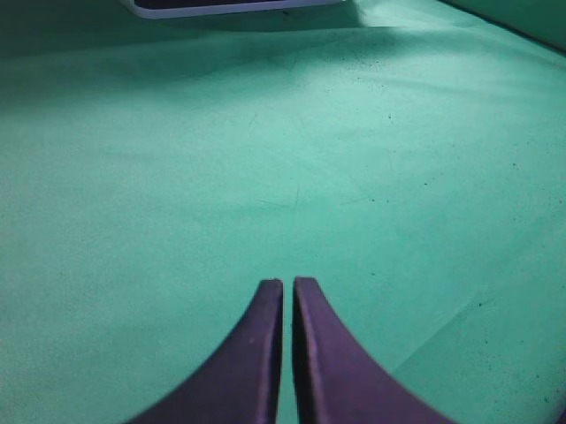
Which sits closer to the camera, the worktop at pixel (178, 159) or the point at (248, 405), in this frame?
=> point at (248, 405)
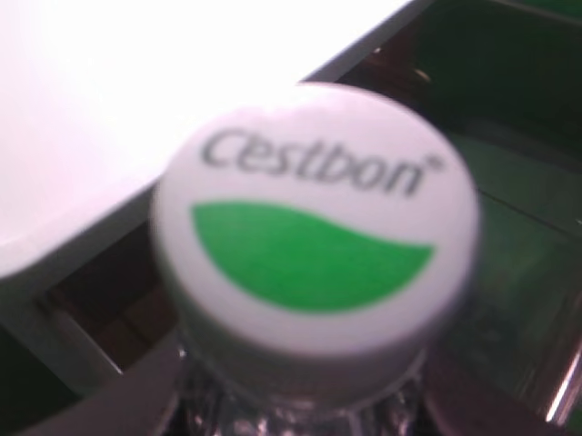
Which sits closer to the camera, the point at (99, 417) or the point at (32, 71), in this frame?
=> point at (99, 417)
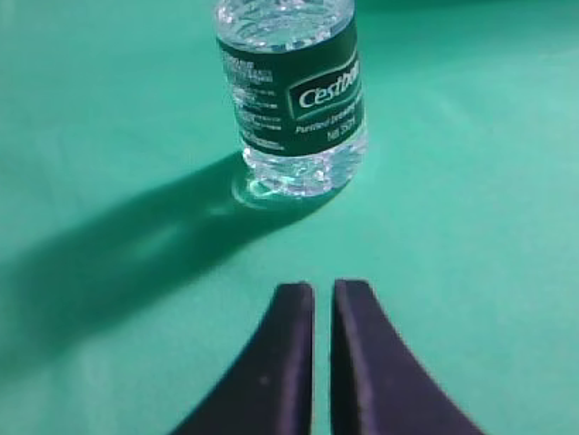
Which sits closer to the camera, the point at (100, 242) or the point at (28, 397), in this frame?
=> point at (28, 397)
